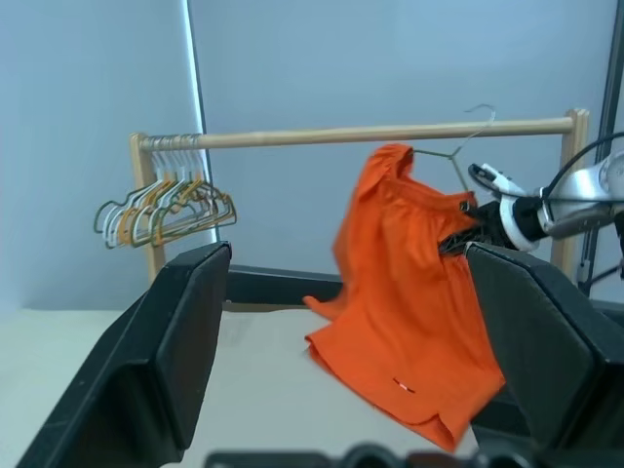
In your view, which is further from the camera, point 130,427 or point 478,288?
point 478,288

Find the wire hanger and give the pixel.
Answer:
(459, 146)

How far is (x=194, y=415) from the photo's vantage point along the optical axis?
76 millimetres

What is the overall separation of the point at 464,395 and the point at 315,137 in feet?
1.45

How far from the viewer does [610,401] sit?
0.06 meters

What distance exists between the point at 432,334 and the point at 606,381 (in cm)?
52.6

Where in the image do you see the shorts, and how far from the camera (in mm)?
(406,311), 579 mm

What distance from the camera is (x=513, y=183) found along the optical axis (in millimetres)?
454

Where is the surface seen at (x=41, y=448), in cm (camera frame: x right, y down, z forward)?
(-3.7, 3.0, 5.3)

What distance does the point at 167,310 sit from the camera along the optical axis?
6.9 centimetres

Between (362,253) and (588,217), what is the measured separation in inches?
11.80

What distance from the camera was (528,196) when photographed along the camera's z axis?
1.403 feet

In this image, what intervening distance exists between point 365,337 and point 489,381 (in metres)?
0.17

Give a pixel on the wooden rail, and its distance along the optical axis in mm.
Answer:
(362, 134), 614 mm

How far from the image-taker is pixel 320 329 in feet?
2.14

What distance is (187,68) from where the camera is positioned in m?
1.37

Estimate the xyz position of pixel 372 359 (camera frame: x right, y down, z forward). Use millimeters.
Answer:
(87, 178, 536)

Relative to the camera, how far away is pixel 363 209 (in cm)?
59.2

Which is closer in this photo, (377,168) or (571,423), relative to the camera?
(571,423)

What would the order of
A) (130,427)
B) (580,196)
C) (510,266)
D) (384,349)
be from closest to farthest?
(130,427), (510,266), (580,196), (384,349)
